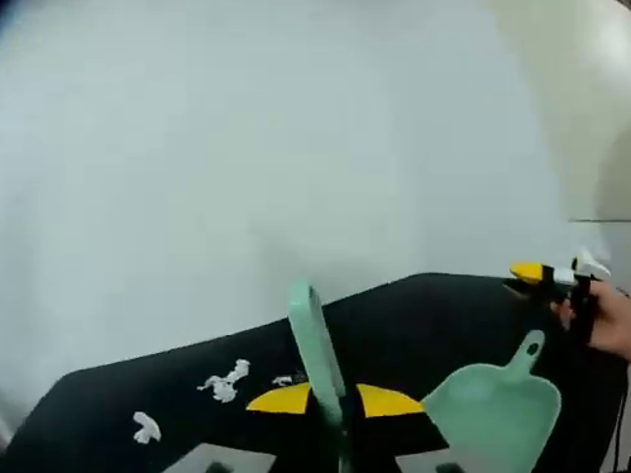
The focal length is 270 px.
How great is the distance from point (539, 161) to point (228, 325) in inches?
34.44

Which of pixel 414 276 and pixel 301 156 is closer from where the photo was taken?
pixel 301 156

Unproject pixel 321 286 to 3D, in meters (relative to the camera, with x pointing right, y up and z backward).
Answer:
(0.017, -0.137, -0.729)

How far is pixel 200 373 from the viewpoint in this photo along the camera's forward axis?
1.333 ft

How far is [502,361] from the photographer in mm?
262

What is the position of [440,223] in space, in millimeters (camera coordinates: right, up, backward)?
(399, 49, -792)

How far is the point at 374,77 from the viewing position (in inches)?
32.47

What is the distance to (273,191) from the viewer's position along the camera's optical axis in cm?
67.6

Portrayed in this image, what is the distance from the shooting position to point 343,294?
2.490 feet

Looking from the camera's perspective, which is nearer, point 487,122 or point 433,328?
point 433,328

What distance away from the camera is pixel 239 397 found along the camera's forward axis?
31.9cm

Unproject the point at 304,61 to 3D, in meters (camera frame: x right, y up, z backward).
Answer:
(-0.046, 0.554, -0.712)

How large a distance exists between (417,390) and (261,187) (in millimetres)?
565

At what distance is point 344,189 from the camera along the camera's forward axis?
764 millimetres

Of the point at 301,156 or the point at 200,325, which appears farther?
the point at 301,156

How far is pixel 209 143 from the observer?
0.61m

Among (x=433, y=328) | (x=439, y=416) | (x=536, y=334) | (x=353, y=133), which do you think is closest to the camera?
(x=439, y=416)

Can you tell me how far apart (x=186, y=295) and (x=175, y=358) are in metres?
0.15

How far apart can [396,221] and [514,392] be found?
697 millimetres

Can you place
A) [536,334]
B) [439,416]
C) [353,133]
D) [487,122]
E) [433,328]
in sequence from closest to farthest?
1. [439,416]
2. [536,334]
3. [433,328]
4. [487,122]
5. [353,133]

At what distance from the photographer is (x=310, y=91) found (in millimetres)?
721

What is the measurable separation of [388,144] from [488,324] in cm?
65.5

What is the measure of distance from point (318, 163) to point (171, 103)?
0.44 metres
